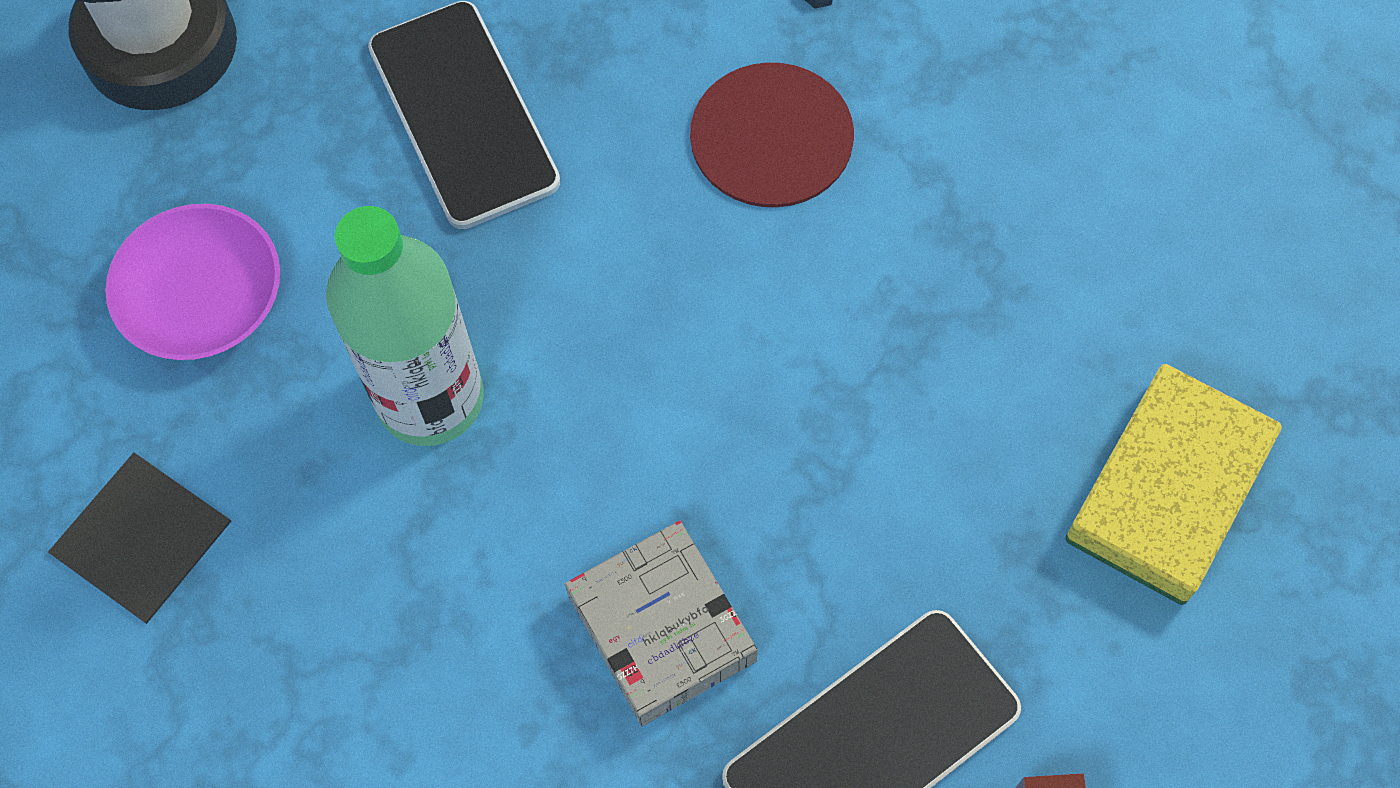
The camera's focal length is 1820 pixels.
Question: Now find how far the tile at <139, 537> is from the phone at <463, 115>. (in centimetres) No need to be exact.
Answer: 31

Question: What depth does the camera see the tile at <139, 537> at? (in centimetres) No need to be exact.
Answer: 100

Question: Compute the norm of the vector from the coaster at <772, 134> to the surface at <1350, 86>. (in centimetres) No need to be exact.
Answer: 35

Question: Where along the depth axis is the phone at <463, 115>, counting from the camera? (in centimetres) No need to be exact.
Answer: 110

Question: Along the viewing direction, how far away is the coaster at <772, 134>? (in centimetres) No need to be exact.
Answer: 109

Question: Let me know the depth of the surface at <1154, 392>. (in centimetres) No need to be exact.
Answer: 100

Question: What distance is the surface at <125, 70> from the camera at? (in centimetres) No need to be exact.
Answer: 108

